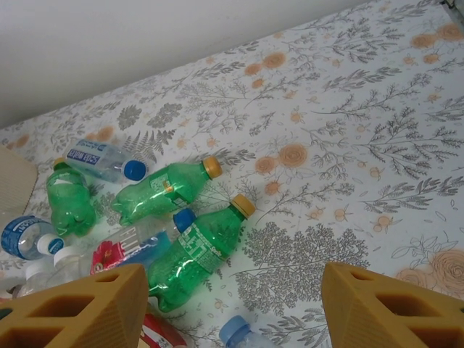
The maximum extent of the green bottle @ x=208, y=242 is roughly 15.3 centimetres.
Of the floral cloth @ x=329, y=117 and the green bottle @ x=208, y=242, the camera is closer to the green bottle.
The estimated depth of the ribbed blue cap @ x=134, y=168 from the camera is 44.7 centimetres.
